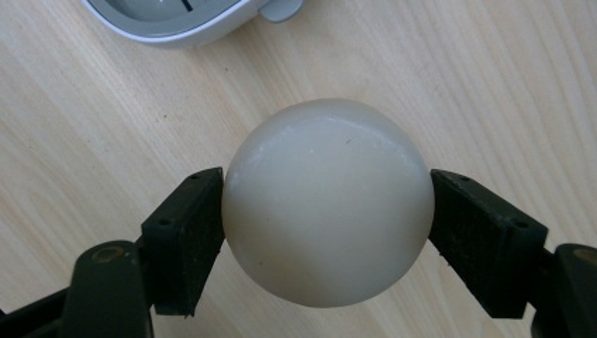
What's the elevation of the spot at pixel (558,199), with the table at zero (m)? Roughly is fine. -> approximately 0.00 meters
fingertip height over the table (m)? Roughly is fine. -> approximately 0.07 meters
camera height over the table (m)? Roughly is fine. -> approximately 0.18 meters
